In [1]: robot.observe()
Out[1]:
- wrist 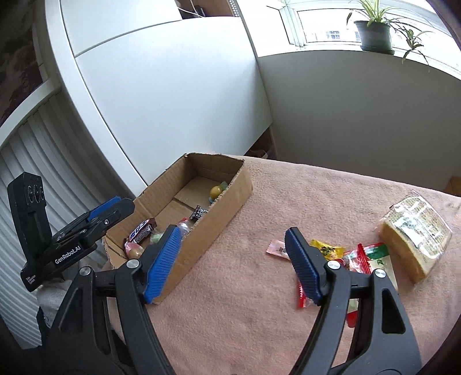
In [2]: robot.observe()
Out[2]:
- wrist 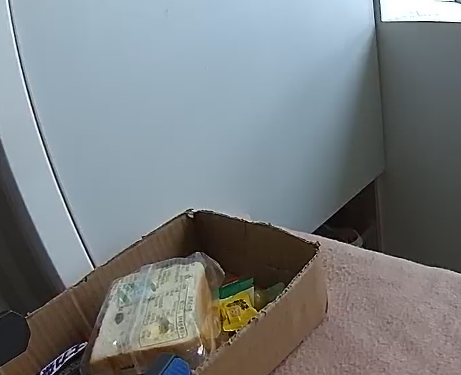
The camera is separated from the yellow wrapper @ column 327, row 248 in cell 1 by 7.3 in.
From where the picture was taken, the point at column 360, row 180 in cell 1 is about 9.7 in away.
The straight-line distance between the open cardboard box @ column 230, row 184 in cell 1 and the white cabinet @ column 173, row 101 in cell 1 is 11.2 in.
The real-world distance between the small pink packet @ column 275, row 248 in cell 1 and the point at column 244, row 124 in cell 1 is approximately 20.0 in.
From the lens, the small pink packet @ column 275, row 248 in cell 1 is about 8.6 in away.
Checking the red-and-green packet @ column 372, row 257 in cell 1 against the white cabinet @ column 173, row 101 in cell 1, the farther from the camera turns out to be the white cabinet.
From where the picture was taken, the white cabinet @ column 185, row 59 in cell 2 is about 17.7 in away.
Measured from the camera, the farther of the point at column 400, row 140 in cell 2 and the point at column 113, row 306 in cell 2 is the point at column 400, row 140 in cell 2.
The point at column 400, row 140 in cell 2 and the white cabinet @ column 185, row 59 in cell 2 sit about 19.9 in from each other.
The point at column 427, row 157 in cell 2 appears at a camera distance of 29.0 in.
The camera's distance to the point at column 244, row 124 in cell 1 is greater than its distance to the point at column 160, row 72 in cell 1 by 11.4 in.
